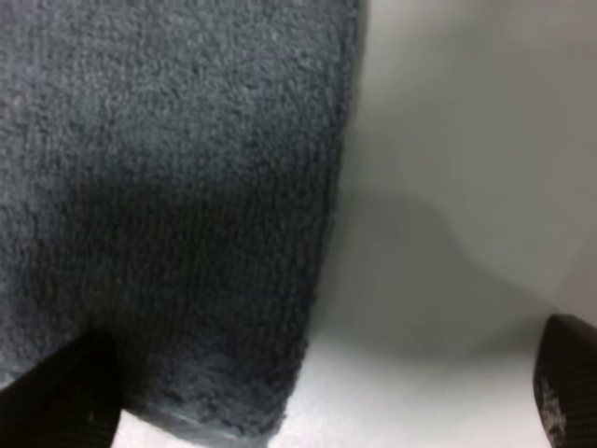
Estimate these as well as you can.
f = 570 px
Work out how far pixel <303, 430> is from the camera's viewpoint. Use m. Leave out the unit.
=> 0.123
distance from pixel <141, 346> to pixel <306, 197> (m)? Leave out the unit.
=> 0.046
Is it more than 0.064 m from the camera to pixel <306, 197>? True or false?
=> true
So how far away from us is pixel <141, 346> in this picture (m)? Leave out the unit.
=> 0.117
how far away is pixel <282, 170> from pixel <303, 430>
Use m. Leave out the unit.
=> 0.057
